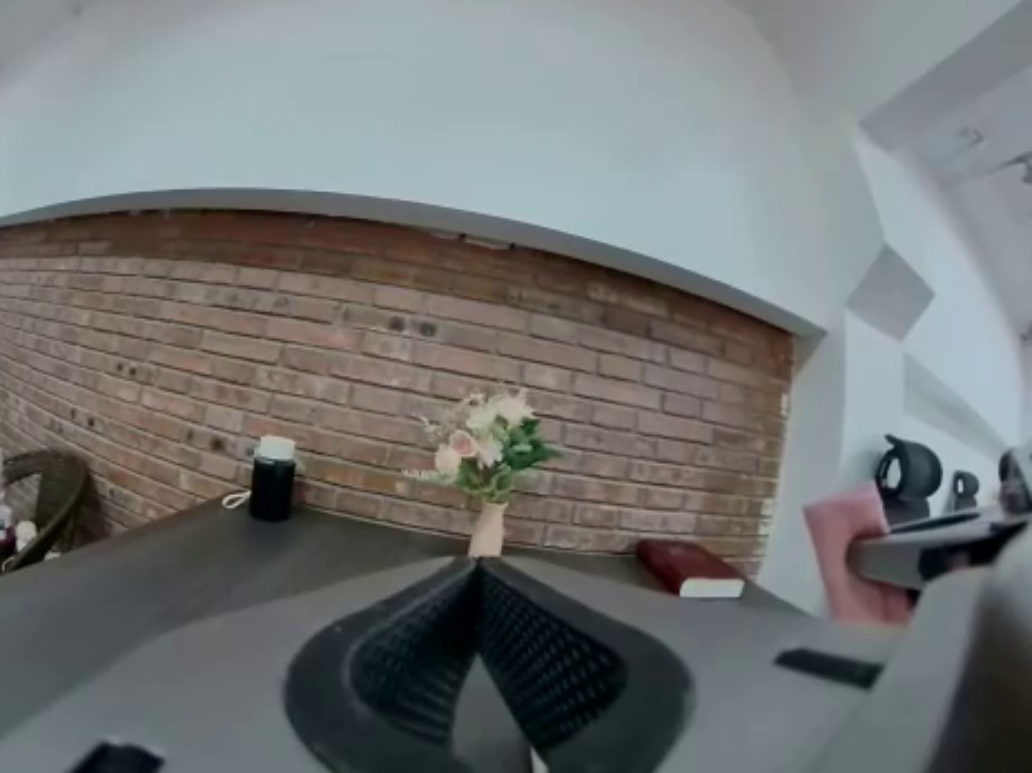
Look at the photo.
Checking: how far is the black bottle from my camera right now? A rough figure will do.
58 centimeters.
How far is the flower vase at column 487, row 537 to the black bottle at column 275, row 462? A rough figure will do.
42 centimeters.
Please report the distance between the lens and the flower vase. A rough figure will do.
57 centimeters.
